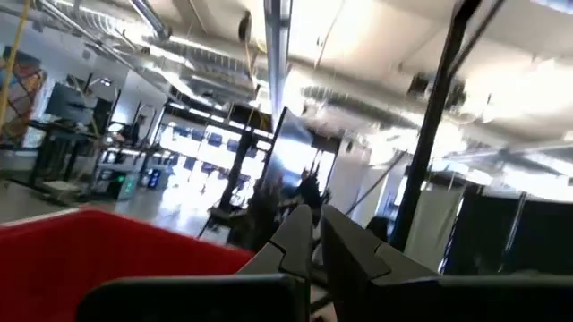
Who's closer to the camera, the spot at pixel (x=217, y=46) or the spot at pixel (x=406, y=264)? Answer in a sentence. The spot at pixel (x=406, y=264) is closer.
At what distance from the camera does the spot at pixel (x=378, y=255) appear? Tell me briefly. Looks like 6.7 cm.
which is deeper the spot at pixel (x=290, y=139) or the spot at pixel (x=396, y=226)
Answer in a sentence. That would be the spot at pixel (x=290, y=139).
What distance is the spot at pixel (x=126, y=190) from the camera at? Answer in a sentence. That's 431.1 cm.
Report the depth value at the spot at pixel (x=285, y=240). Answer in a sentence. It's about 7.5 cm away.
